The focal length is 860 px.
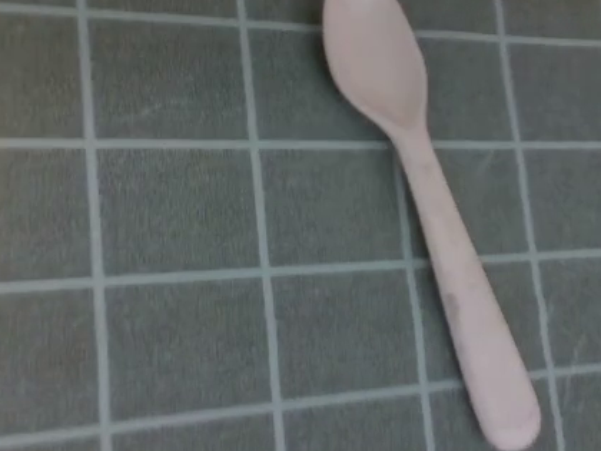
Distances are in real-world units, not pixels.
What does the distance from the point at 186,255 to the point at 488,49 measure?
0.14 meters

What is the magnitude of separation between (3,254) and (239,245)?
6.7 centimetres

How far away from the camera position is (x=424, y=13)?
0.31m

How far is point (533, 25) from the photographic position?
0.33 meters

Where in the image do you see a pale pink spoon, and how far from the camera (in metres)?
(425, 196), 0.279 metres

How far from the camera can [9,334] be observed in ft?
0.78

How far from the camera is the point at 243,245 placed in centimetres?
26.6

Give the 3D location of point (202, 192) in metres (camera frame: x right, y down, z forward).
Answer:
(-0.030, -0.010, 0.265)

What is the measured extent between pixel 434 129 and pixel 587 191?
65mm

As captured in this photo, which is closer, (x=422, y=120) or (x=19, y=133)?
(x=19, y=133)

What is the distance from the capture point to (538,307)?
0.30 m

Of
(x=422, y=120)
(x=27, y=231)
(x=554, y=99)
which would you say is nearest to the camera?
(x=27, y=231)

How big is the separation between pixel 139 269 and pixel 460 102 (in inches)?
5.10

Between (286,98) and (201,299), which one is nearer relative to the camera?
(201,299)

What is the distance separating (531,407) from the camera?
0.917 feet

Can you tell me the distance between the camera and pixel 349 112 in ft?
0.95

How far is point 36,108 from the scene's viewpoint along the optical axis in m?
0.25

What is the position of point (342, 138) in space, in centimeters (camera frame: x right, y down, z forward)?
(1.4, -2.9, 28.7)
